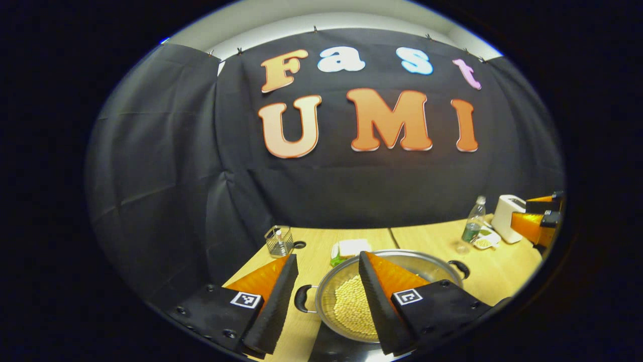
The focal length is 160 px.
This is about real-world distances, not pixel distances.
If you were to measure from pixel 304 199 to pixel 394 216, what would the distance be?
437 mm

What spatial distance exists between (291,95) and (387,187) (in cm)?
64.7

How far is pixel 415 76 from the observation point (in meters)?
0.493

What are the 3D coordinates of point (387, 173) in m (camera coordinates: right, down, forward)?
(0.284, -0.044, 0.639)

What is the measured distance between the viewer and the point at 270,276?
9.5 cm

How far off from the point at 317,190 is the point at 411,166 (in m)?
0.438

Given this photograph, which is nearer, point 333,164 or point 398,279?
point 398,279

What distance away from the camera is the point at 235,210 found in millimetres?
868

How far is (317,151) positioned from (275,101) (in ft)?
1.187

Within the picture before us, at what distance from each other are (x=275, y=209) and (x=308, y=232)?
0.225m

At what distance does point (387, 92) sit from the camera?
55.2 centimetres

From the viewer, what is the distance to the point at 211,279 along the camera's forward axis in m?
0.563

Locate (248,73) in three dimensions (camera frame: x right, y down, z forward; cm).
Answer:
(-41.7, -72.1, 65.5)

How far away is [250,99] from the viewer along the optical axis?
27.23 inches

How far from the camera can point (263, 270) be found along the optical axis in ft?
0.341

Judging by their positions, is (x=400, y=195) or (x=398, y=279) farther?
(x=400, y=195)

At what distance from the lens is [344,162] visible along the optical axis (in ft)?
2.200

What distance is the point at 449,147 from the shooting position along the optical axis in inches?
21.16

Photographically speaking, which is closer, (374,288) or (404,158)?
(374,288)

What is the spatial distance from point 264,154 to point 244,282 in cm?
74.1

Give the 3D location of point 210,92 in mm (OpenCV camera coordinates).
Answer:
(-725, -675, 707)
